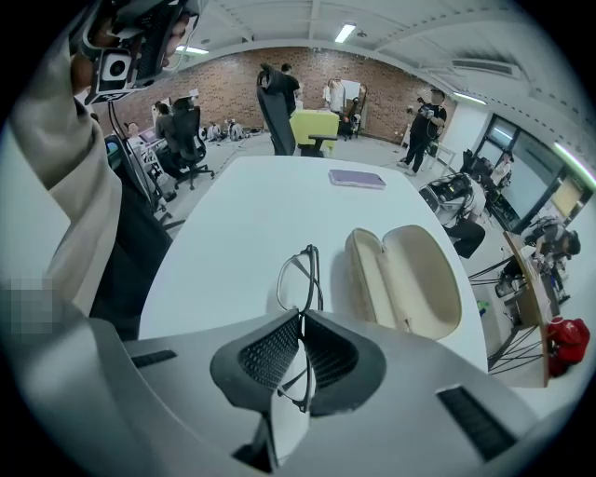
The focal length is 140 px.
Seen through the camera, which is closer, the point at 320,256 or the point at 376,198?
the point at 320,256

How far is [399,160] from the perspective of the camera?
2659 millimetres

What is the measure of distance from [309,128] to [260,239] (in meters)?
2.208

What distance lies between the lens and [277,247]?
225mm

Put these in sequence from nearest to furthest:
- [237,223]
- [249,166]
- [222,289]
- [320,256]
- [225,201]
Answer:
[222,289]
[320,256]
[237,223]
[225,201]
[249,166]

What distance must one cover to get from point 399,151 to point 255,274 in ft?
16.386

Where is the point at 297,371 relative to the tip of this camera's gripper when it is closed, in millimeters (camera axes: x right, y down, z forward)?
(2, 93, 20)

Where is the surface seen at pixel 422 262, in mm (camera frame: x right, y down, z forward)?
(192, 32, 184)

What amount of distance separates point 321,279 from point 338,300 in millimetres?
38

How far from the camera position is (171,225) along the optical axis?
118.6 cm

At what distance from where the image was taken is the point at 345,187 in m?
0.338

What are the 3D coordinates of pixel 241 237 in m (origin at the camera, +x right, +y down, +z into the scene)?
(-0.103, -0.009, 0.233)

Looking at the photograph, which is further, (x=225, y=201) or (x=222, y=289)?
(x=225, y=201)

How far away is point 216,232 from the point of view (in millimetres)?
236

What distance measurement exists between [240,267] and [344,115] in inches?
185.28

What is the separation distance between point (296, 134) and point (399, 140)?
420.5 cm

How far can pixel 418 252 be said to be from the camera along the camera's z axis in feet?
0.623

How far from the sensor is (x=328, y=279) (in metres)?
0.197

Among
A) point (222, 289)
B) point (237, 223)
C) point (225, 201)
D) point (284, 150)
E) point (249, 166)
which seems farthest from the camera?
point (284, 150)

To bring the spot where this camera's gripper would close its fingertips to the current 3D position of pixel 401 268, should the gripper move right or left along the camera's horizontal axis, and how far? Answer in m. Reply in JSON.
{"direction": "right", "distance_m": 0.168}

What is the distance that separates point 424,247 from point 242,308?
28.2cm

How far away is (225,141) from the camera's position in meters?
2.973

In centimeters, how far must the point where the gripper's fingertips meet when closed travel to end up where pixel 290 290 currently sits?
8.0

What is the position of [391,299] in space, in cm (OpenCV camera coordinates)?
(12.5, 8.0, 17.0)

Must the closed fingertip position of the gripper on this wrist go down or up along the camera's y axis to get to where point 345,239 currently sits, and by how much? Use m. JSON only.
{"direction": "up", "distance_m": 0.057}

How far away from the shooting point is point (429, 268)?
172 mm

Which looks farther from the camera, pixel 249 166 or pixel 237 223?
pixel 249 166
